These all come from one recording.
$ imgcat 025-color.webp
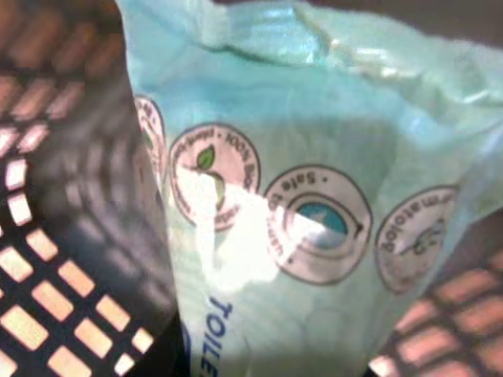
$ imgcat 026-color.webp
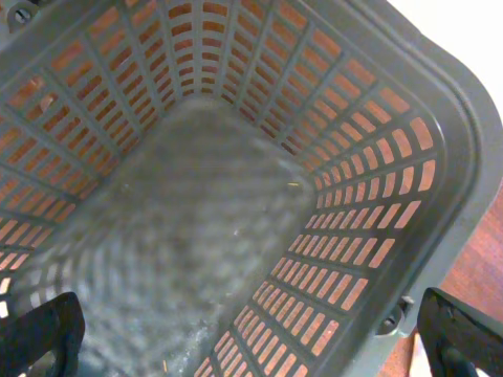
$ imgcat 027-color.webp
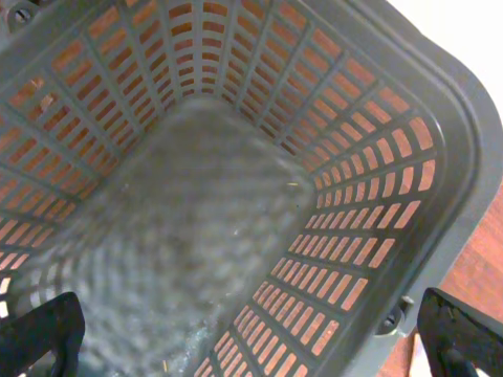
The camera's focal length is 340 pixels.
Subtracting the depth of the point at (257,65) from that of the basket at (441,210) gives -0.112 m.
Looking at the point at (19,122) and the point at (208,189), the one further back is the point at (208,189).
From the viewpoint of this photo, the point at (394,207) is 0.282 m away.
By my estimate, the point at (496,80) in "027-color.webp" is 0.465 m from the camera.
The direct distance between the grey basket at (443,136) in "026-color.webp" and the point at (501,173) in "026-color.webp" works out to 0.047 m.
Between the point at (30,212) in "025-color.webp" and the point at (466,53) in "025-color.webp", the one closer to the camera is the point at (466,53) in "025-color.webp".
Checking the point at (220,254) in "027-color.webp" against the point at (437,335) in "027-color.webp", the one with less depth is the point at (437,335) in "027-color.webp".
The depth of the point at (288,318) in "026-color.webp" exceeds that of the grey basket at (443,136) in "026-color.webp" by 0.054 m.
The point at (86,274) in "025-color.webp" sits 0.232 m from the camera.
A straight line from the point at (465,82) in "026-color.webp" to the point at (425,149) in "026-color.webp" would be 0.056 m long.
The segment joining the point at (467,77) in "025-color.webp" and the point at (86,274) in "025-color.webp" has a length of 0.256 m.
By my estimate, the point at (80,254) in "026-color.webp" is 0.408 m from the camera.
